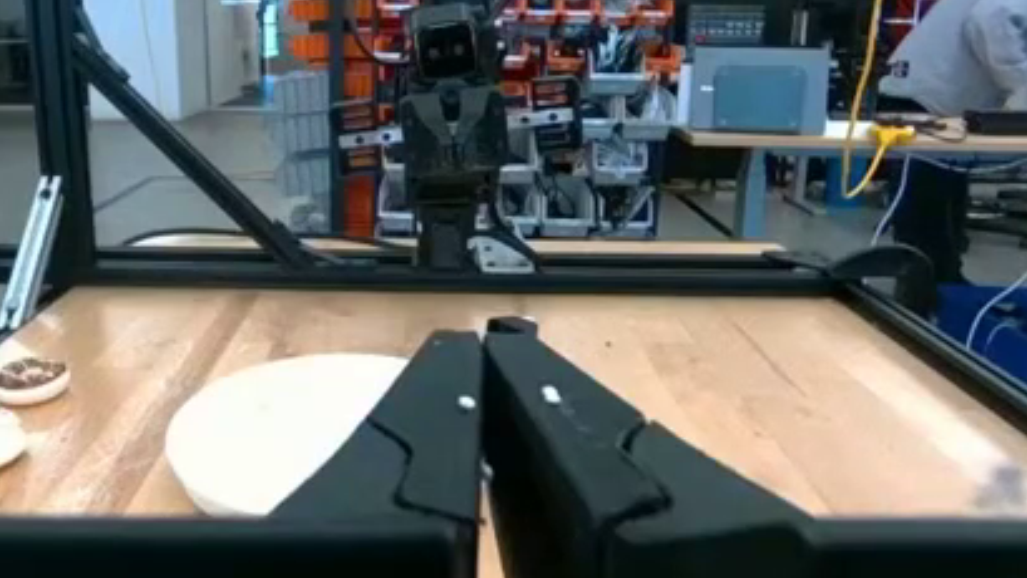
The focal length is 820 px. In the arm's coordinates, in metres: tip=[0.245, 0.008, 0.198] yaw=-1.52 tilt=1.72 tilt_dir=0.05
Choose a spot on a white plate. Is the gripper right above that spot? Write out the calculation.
White plate: pixel (257, 430)
Going straight down, the gripper lands: below the image
Offset right in the image ≈ -0.095 m
Offset up in the image ≈ 0.342 m
Image right, in the arm's axes = (cos(yaw), sin(yaw)) = (cos(-1.52), sin(-1.52)) = (0.051, -0.999)
Image up, in the arm's axes = (-sin(yaw), cos(yaw)) = (0.999, 0.051)
Move = offset right × image right + offset up × image up = -0.095 × (0.051, -0.999) + 0.342 × (0.999, 0.051) = (0.337, 0.112) m
Goal = tip + move = (0.245, 0.008) + (0.337, 0.112) = (0.582, 0.120) m
Distance to move = √(0.337² + 0.112²) = 0.355 m
Lined up (within 0.02 m)? 0.355 ≥ 0.02, so no
